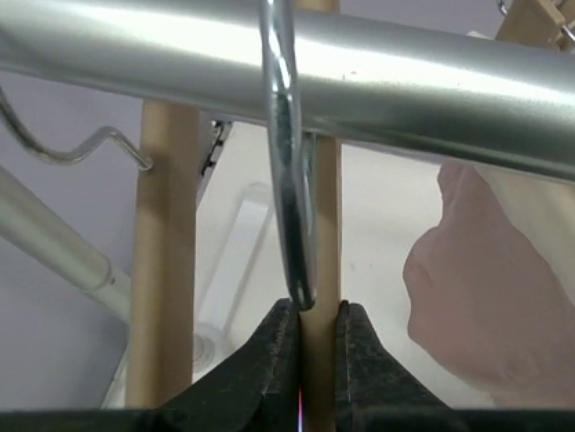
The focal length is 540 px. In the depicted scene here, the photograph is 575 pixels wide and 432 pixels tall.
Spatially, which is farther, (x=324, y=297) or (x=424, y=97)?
(x=324, y=297)

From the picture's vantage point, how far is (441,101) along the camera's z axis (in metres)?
0.094

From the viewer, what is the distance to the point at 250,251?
0.568m

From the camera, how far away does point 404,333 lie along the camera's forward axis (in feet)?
1.694

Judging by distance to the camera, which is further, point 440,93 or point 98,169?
point 98,169

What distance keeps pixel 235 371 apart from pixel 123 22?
0.211 feet

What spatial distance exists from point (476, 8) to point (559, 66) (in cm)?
35.3

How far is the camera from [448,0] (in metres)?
0.406

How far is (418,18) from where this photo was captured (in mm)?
432

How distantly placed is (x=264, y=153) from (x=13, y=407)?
0.347 metres

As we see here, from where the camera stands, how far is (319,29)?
0.321ft

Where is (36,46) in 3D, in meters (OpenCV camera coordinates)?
(-0.045, -0.031, 0.104)

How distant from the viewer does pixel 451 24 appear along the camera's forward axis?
42.6cm

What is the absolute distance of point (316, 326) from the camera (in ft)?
0.400

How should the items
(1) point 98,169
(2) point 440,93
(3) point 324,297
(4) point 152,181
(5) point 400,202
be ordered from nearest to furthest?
1. (2) point 440,93
2. (3) point 324,297
3. (4) point 152,181
4. (1) point 98,169
5. (5) point 400,202

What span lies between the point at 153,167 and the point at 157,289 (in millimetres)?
32

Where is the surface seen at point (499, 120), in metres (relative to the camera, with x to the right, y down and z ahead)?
(0.037, -0.017, 0.092)
